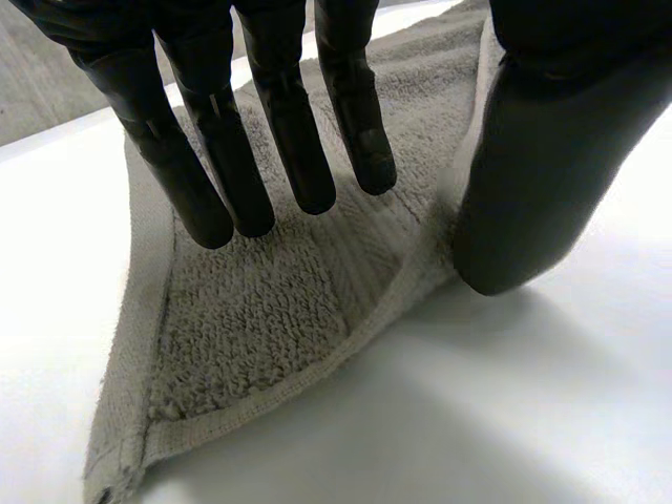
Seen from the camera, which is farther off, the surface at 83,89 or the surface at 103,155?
The surface at 83,89.

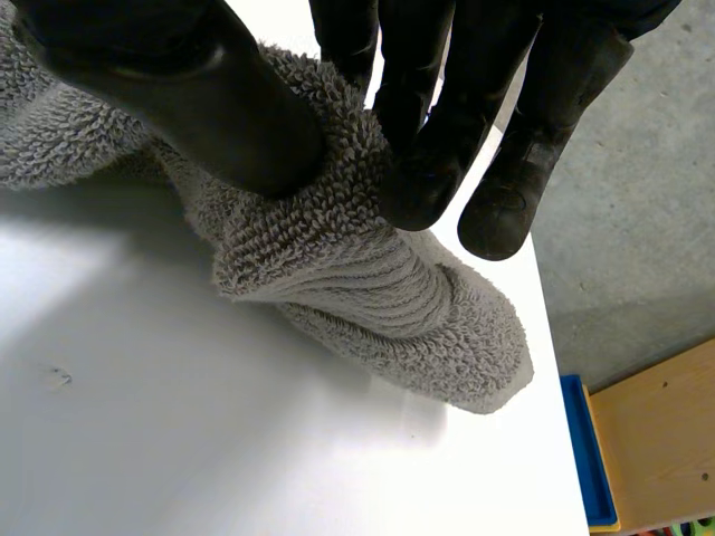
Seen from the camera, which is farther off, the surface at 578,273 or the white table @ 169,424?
The surface at 578,273.

